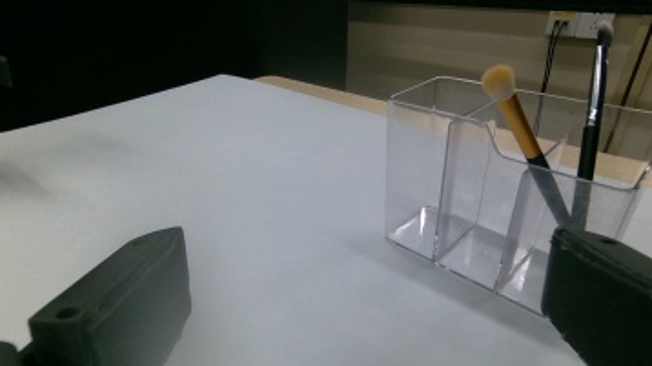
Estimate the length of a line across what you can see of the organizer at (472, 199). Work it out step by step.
True size ≈ 12.5 cm
Opposite edges: (386, 176), (627, 218)
Apparent size = √((627 − 386)² + (218 − 176)²) = 245 px
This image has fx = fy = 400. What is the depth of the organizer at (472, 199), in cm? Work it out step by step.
Depth = focal length × true size ÷ apparent size = 400 × 12.5 ÷ 245 = 20.4 cm
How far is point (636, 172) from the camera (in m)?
0.204
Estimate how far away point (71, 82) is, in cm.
80.9
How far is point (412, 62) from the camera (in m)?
1.627
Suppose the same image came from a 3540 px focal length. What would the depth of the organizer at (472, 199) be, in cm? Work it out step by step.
Depth = focal length × true size ÷ apparent size = 3540 × 12.5 ÷ 245 = 180.6 cm
